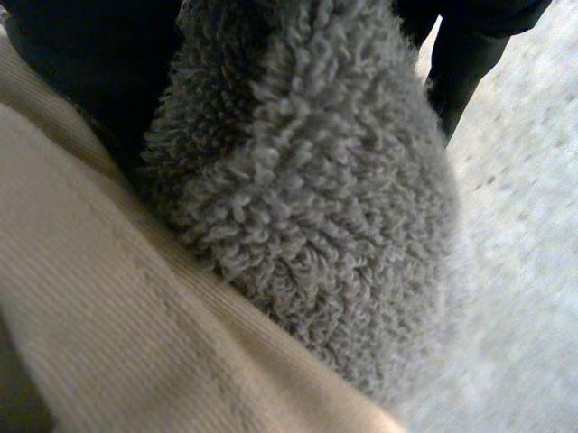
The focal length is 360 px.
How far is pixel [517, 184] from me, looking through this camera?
About 48 centimeters
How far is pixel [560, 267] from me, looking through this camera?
About 46 centimeters
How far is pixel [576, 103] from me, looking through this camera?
About 50 centimeters
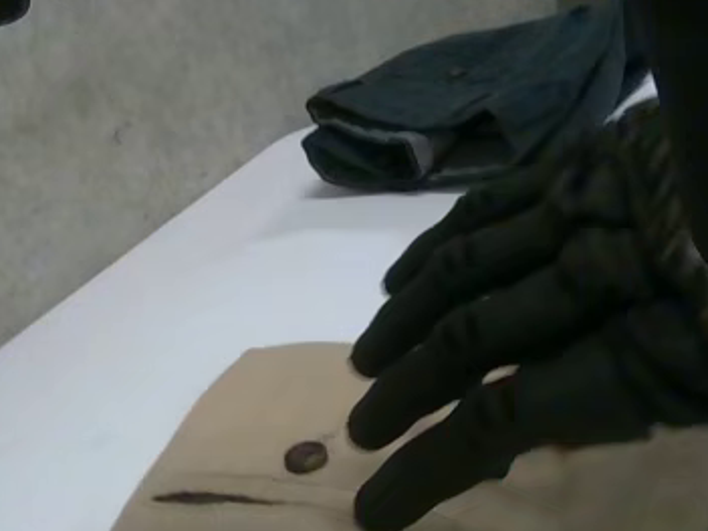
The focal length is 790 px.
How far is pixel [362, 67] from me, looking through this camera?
About 111 centimeters
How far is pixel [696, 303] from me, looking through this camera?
About 16 centimeters
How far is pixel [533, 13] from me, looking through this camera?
About 154 centimeters
